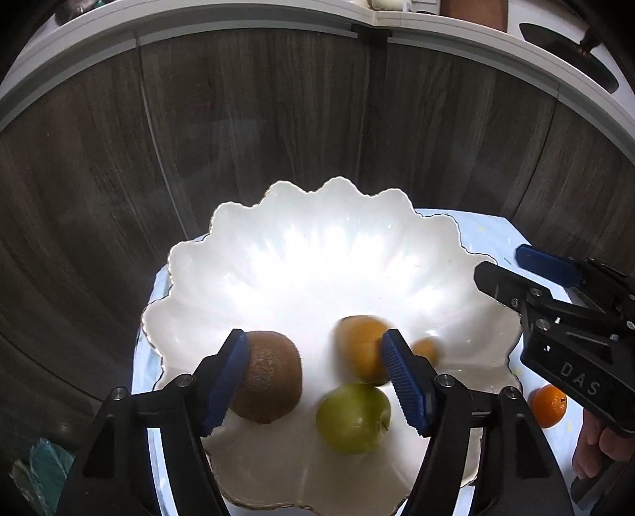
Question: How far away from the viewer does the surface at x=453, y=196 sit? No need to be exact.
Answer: about 43 cm

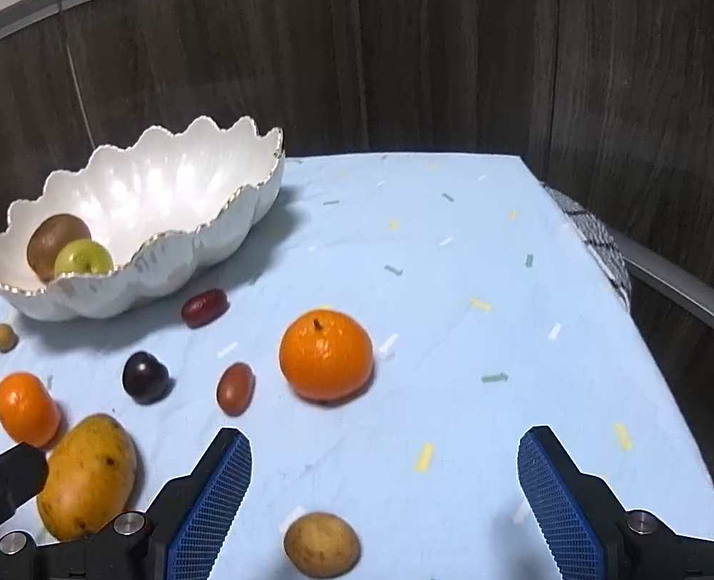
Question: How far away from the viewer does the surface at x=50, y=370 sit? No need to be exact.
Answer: about 25 cm

